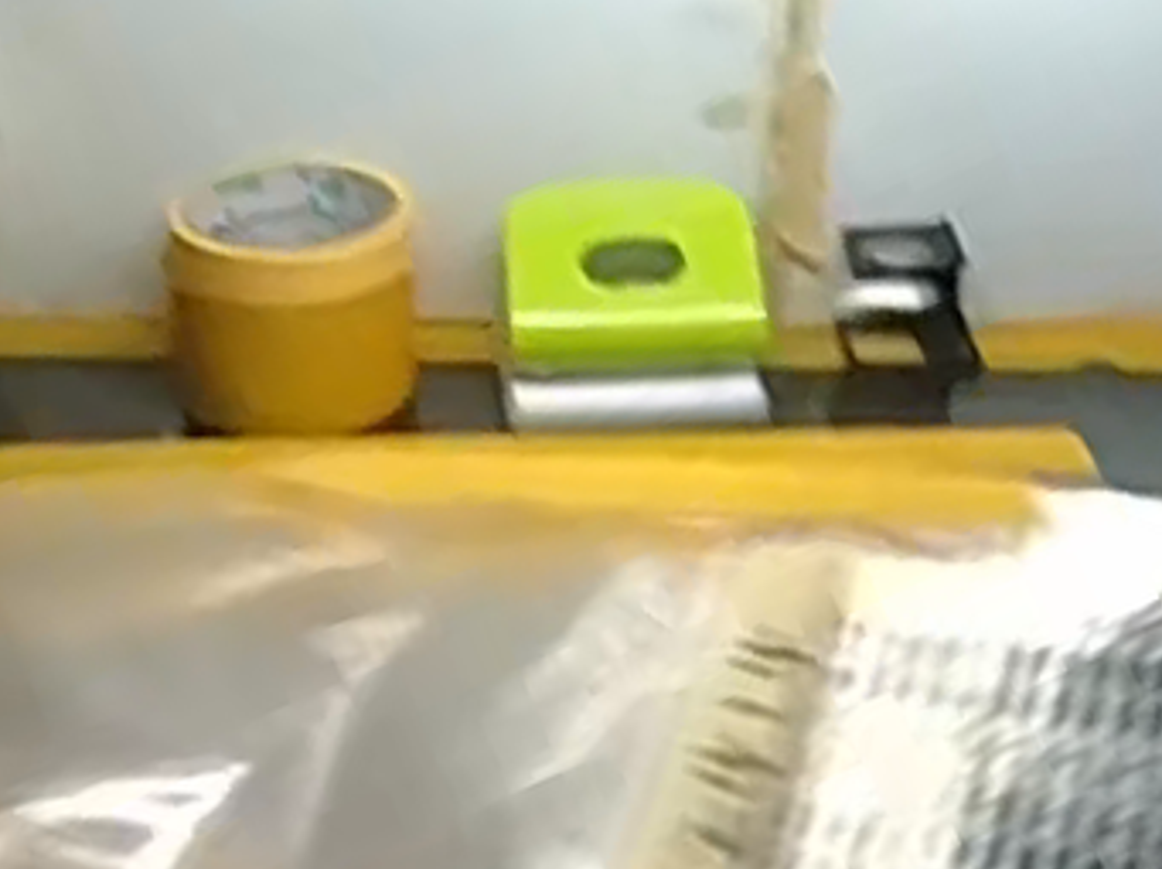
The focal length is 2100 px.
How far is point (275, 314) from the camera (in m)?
0.77
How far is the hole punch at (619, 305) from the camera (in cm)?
79.8
